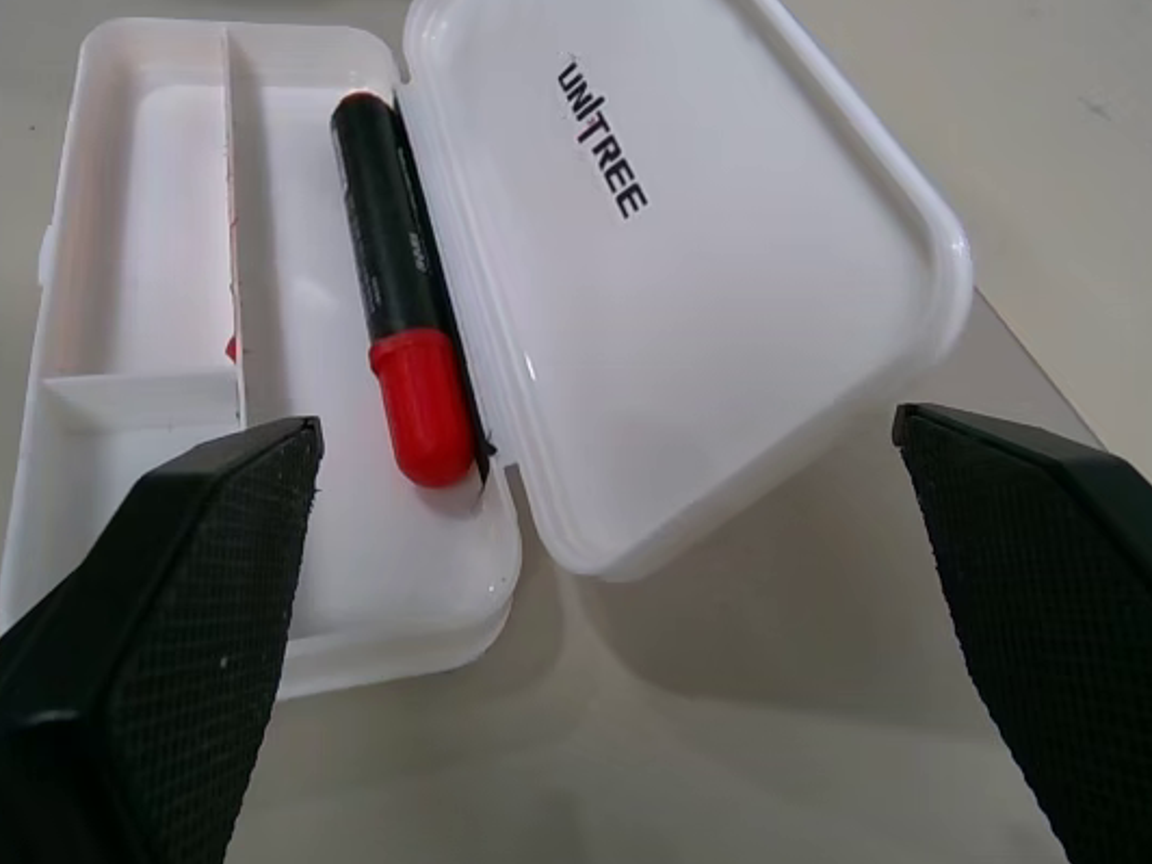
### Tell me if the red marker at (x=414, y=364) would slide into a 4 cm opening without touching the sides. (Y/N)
Y

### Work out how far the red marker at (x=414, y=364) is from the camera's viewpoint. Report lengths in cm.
Looking through the camera, the red marker at (x=414, y=364) is about 18.3 cm away.

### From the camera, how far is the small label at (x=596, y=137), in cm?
The depth of the small label at (x=596, y=137) is 18.7 cm.

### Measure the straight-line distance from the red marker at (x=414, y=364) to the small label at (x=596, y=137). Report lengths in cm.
Between the red marker at (x=414, y=364) and the small label at (x=596, y=137), the distance is 6.3 cm.

